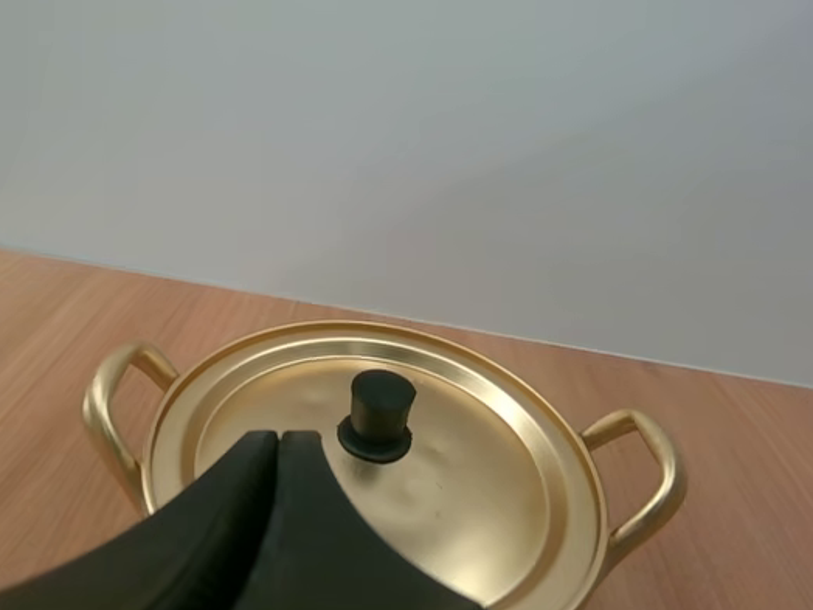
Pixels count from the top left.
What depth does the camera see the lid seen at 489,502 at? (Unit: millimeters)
214 mm or so.

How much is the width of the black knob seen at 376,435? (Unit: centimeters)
About 2.1 cm, judging by the image.

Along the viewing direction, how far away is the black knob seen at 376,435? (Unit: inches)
It's about 8.5 in away.

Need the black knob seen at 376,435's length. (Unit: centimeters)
Best guess, 3.3 cm.

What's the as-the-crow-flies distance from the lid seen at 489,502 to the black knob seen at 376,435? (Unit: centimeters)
The distance is about 4.7 cm.

